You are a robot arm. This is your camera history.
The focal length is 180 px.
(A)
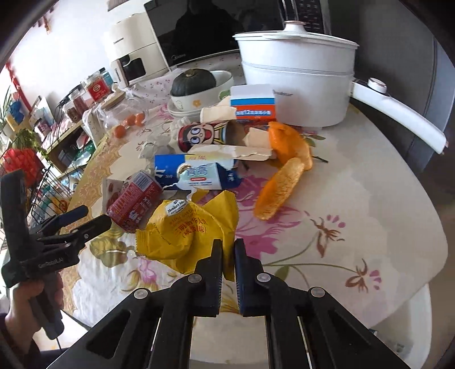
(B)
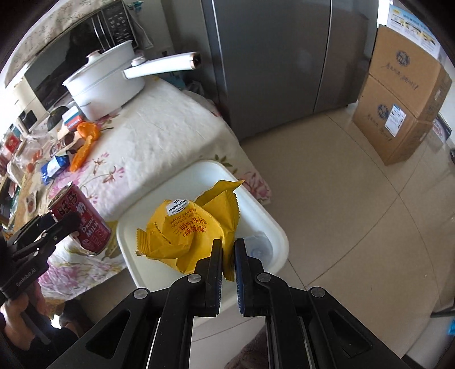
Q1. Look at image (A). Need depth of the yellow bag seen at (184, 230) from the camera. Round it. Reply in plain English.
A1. The image puts the yellow bag seen at (184, 230) at a depth of 15 cm.

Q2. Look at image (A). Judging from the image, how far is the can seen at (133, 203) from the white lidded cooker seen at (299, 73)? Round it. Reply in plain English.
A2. As the crow flies, the can seen at (133, 203) to the white lidded cooker seen at (299, 73) is 30 cm.

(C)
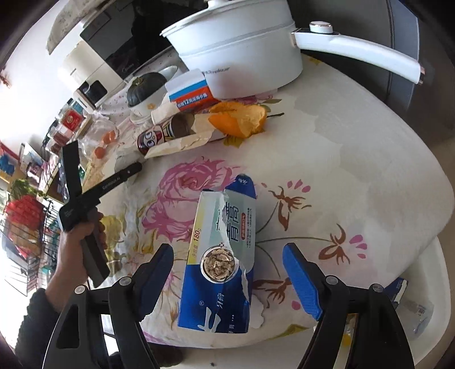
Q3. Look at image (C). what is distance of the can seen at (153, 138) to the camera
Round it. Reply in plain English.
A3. The scene depth at the can seen at (153, 138) is 25 cm.

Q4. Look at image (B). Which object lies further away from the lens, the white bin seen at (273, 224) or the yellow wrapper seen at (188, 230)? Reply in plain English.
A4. Given the white bin seen at (273, 224) and the yellow wrapper seen at (188, 230), the farther one from the lens is the white bin.

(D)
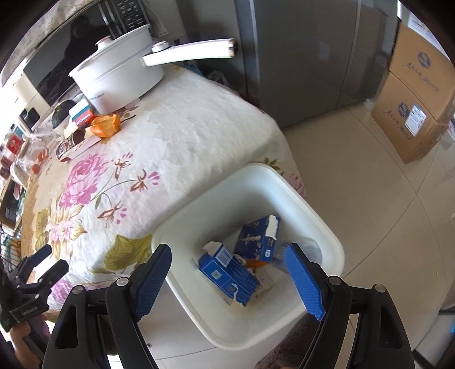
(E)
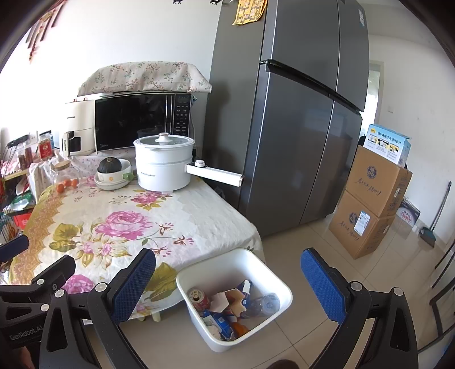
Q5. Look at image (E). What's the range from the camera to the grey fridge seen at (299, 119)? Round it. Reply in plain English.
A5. The camera's distance to the grey fridge seen at (299, 119) comes out to 61 cm.

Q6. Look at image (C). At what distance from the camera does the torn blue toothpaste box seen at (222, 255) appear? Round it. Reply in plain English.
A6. Along the camera's viewing axis, the torn blue toothpaste box seen at (222, 255) is 13 cm out.

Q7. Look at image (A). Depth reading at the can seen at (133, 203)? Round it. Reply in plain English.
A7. From where the picture was taken, the can seen at (133, 203) is about 21 cm away.

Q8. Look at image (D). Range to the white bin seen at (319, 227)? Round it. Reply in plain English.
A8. By my estimate, the white bin seen at (319, 227) is 22 cm from the camera.

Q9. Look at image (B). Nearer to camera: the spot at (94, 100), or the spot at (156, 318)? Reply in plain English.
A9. Of the spot at (94, 100) and the spot at (156, 318), the shallower in depth is the spot at (156, 318).

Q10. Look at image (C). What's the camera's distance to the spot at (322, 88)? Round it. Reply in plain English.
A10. The image puts the spot at (322, 88) at a depth of 22 cm.

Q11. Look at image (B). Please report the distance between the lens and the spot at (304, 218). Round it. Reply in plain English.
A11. Measured from the camera, the spot at (304, 218) is 50 cm away.

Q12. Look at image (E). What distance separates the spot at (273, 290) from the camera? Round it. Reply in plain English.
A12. The camera sees the spot at (273, 290) at a depth of 41 cm.

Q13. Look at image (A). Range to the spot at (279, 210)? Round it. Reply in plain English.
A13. The spot at (279, 210) sits 21 cm from the camera.

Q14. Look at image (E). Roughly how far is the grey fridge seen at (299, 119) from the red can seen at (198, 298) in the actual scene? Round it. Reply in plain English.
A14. A straight line from the grey fridge seen at (299, 119) to the red can seen at (198, 298) would be 71 cm long.

